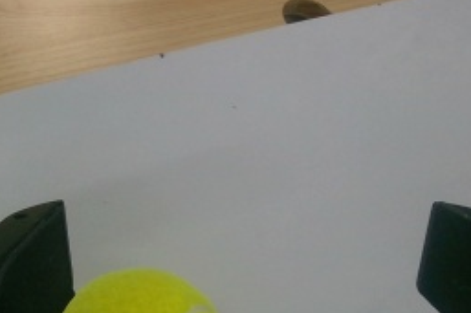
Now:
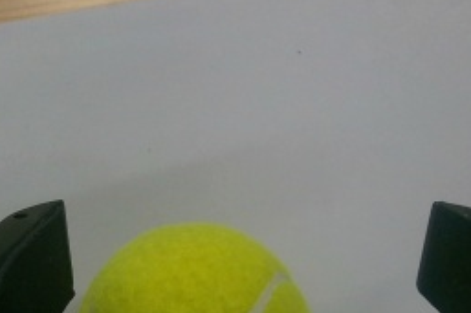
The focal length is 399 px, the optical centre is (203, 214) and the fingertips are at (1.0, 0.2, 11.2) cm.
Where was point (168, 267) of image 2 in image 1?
[107, 308]
